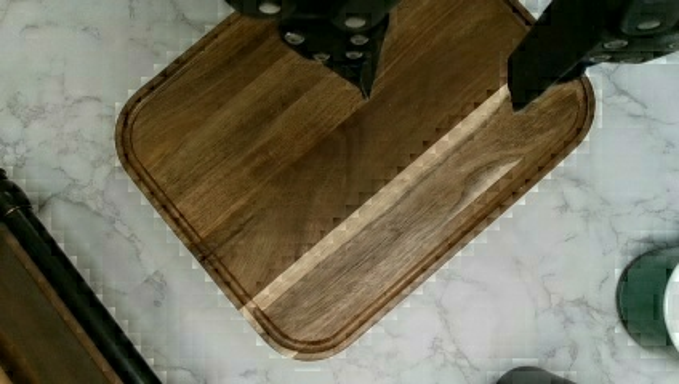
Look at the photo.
Question: distance camera the handle located at (72, 295)
Use inches.
Answer: 15.2

Question: how far away is the handle located at (72, 295) from the cutting board located at (321, 199)
Use inches.
Answer: 8.5

Question: I'd like the distance from the camera to the cutting board located at (321, 199). Use inches.
Answer: 18.2

Question: In this image, is the spot at (330, 76) over 40 in away from the camera? (yes/no)
Answer: no

Question: What's the depth of the spot at (82, 116) in this frame (inches)?
Answer: 19.1

Question: What is the true 3D distance from the spot at (330, 76) to the spot at (82, 116) (inches)?
Answer: 9.7

Question: Where along the depth axis is the spot at (305, 338), counting from the camera (inches)?
Answer: 17.7

Question: At what distance from the camera does the spot at (50, 197) appear (inches)?
Answer: 18.8

